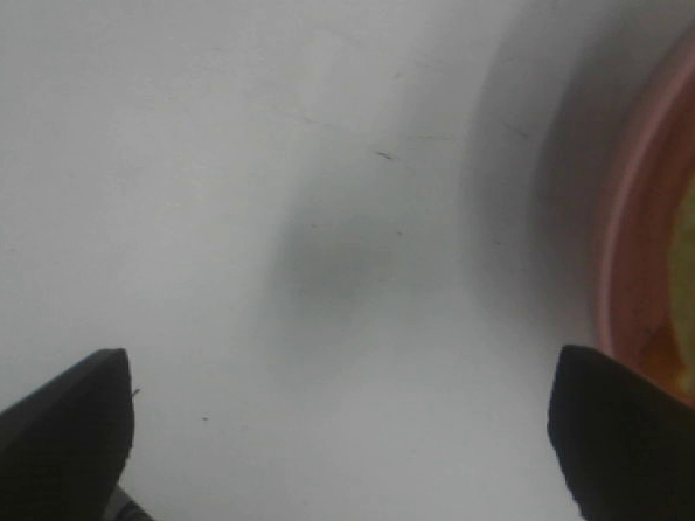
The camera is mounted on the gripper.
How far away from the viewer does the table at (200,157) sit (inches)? 7.6 in.
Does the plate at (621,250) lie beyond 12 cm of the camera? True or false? True.
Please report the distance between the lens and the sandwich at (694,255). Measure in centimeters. 17.7 cm.
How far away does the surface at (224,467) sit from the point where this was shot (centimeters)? 22.1 cm.
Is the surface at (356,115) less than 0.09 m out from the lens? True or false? False.
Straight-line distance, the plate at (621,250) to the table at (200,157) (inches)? 5.5 in.
